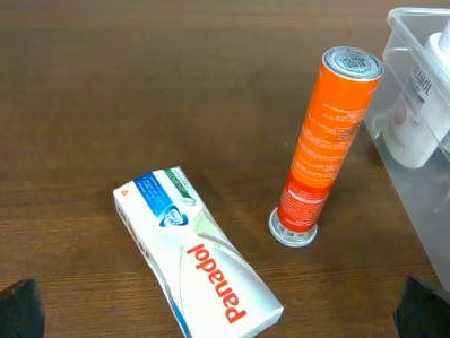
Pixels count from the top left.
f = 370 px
Input: Which side of the orange vitamin tube, right or left from the camera's view, is farther from the white bottle at (422,118) for a hand to reach in?
Output: left
Input: From the camera's view, which side of the orange vitamin tube should you push, left or right, to slide it toward the white bottle at (422,118)?
Output: left
Input: If an editor dragged the two together until they overlapped, respecting occlusion by depth, which of the white bottle at (422,118) or the orange vitamin tube would stay fully visible?
Output: the orange vitamin tube
Input: With view-space z negative in front of the camera, would the orange vitamin tube or the white bottle at (422,118) have a z of smaller magnitude? Answer the orange vitamin tube or the white bottle at (422,118).
Output: the orange vitamin tube
